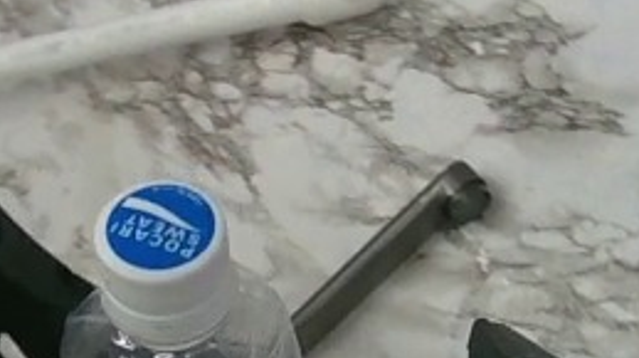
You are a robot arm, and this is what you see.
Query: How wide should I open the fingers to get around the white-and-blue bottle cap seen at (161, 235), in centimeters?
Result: 2.6
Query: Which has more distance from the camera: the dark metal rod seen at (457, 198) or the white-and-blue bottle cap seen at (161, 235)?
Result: dark metal rod
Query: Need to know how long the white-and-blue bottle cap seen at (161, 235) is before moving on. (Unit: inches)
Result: 1.5
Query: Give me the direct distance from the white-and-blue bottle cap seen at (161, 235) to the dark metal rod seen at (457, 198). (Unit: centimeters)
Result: 27.8
